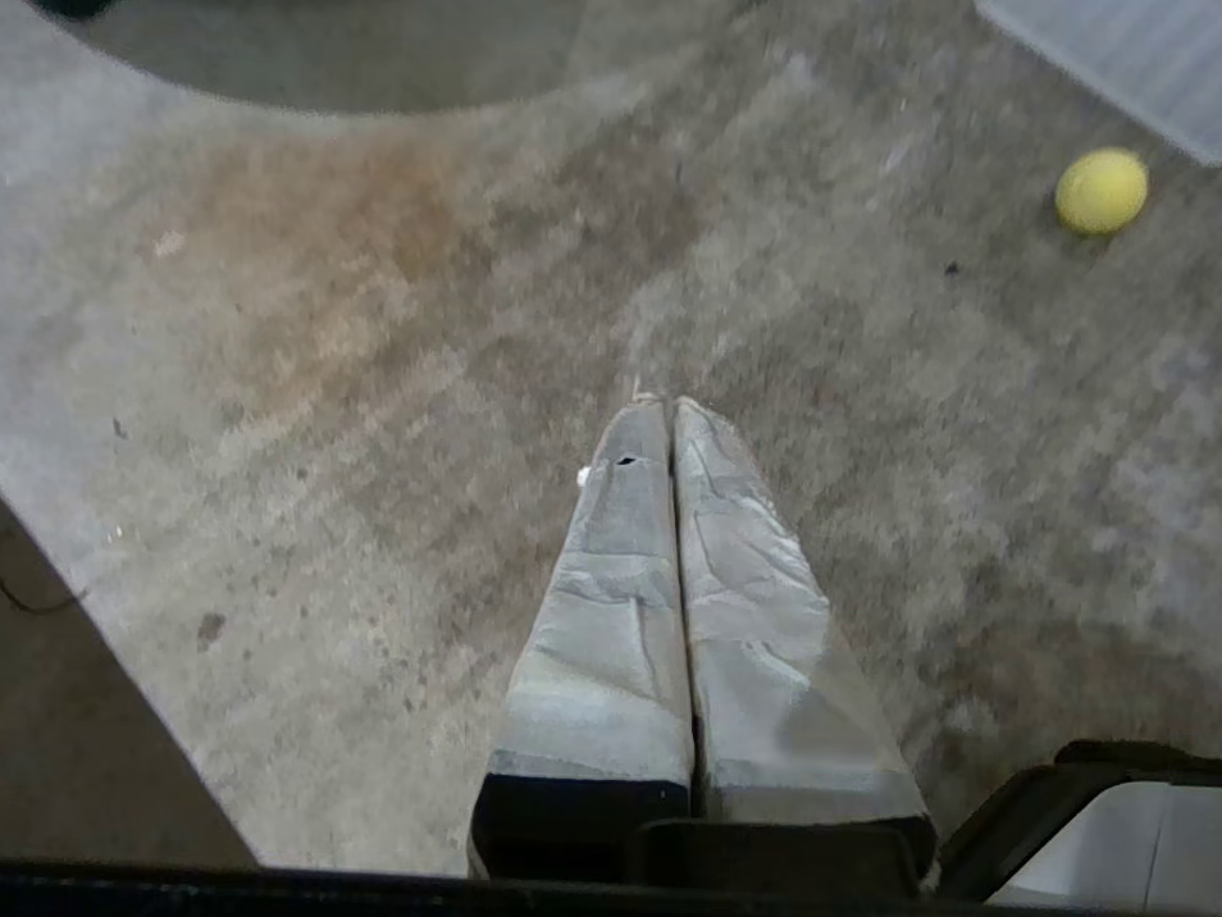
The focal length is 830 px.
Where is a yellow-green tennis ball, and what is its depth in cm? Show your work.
Pixel: (1102, 191)
Endpoints: (1101, 149), (1101, 233)
Apparent size = 233 - 149 = 84 px
Physical size: about 6.8 cm
Distance from the camera = focal length * physical size / apparent size = 830 * 6.8 / 84 = 67.2 cm
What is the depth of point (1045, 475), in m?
0.665
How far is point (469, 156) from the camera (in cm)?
75.2
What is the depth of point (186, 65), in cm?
78.8
